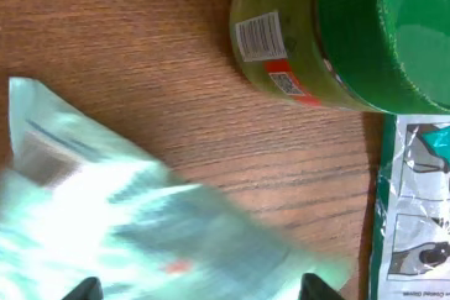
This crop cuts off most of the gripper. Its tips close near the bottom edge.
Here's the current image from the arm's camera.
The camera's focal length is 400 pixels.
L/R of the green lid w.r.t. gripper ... right
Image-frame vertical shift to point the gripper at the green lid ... up
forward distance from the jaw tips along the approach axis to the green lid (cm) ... 3
